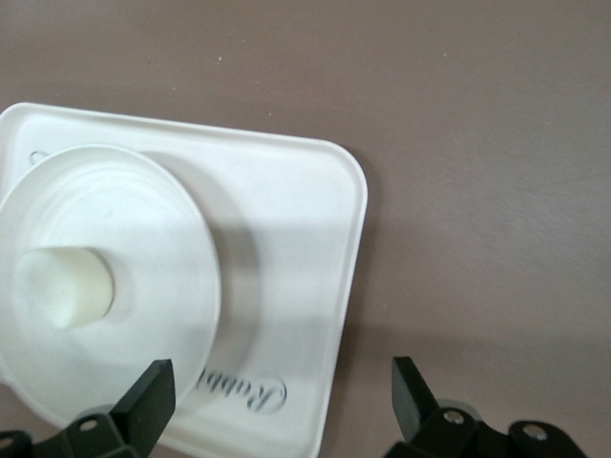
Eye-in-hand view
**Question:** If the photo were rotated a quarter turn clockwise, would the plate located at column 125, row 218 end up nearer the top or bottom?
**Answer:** Top.

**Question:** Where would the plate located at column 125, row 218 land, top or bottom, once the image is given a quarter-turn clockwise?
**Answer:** Top.

